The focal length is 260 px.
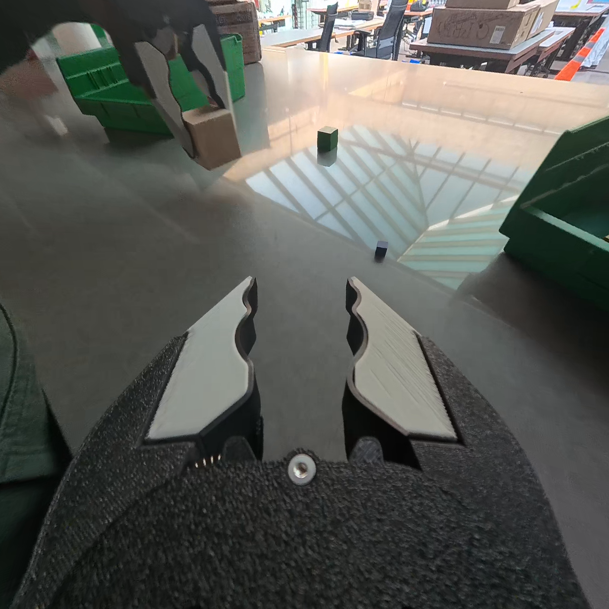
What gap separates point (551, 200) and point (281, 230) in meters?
0.26

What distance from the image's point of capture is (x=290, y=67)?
2.604ft

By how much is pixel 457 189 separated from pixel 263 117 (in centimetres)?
41.0

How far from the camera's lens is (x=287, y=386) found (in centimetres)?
18.0

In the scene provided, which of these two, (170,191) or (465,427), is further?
(170,191)

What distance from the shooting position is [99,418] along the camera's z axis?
170 millimetres

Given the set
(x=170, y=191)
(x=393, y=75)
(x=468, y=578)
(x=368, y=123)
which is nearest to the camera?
(x=468, y=578)

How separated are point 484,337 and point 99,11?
448mm

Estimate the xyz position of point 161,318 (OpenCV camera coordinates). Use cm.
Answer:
(-12.3, 1.2, 21.9)

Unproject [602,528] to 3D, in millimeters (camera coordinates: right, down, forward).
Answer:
(150, 113, 129)

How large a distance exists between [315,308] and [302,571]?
0.19 m

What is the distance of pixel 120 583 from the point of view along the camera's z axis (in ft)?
0.13

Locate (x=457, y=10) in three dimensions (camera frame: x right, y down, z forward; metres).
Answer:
(1.052, -2.017, 1.753)

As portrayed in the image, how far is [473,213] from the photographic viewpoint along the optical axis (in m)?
0.30

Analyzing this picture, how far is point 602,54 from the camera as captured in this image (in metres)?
3.96

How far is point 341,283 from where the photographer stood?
23.8 centimetres

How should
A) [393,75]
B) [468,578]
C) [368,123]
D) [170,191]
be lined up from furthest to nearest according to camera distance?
1. [393,75]
2. [368,123]
3. [170,191]
4. [468,578]

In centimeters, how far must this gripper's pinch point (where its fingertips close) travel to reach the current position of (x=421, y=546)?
12.5

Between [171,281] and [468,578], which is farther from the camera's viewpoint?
[171,281]

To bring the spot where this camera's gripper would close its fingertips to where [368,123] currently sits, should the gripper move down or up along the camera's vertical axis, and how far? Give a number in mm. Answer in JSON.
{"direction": "up", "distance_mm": 325}

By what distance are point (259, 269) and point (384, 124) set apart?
42.0 centimetres

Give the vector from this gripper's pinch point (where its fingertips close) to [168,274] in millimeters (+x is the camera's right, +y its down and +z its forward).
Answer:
(-134, -15, 100)

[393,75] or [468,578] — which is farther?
[393,75]

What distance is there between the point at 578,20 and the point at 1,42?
608.2 cm

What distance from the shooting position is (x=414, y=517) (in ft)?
0.15

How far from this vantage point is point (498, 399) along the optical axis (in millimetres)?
169

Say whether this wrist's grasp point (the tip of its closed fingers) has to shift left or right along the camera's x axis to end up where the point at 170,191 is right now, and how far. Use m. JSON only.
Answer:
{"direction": "left", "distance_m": 0.185}
